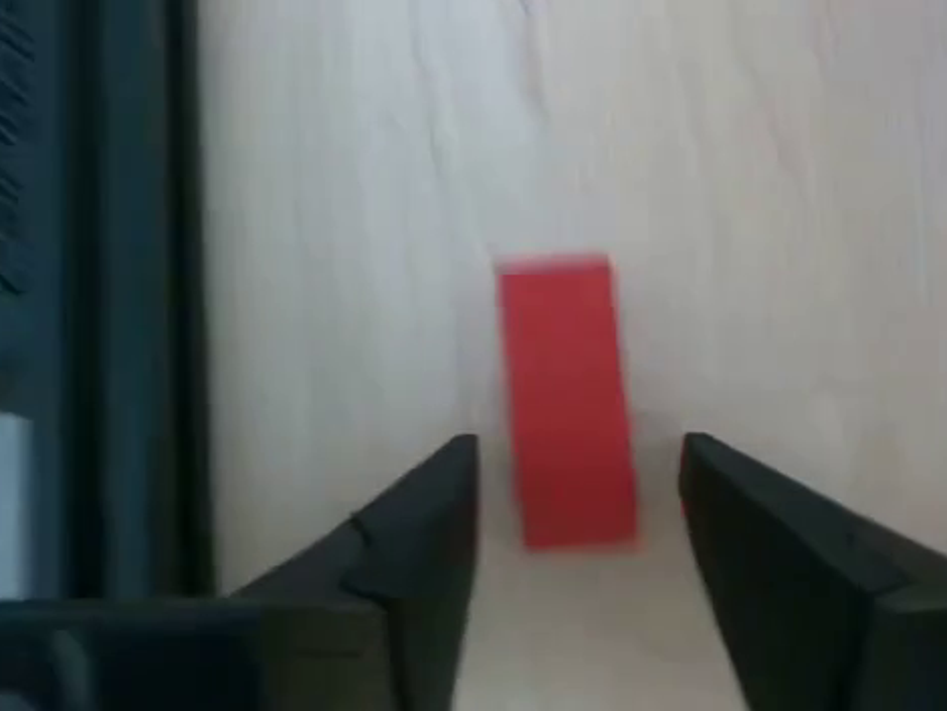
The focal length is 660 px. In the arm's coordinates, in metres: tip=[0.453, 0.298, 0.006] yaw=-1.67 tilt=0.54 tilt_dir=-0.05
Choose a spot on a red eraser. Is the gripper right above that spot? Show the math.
Red eraser: pixel (570, 400)
Spot straight below the gripper: (584, 467)
Offset right in the image ≈ -0.003 m
Offset up in the image ≈ 0.011 m
Image right, in the arm's axes = (cos(yaw), sin(yaw)) = (cos(-1.67), sin(-1.67)) = (-0.099, -0.995)
Image up, in the arm's axes = (-sin(yaw), cos(yaw)) = (0.995, -0.099)
Move = offset right × image right + offset up × image up = -0.003 × (-0.099, -0.995) + 0.011 × (0.995, -0.099) = (0.011, 0.002) m
Target = tip + move = (0.453, 0.298) + (0.011, 0.002) = (0.464, 0.300) m
Distance to move = √(0.011² + 0.002²) = 0.011 m
Lined up (within 0.02 m)? 0.011 < 0.02, so yes
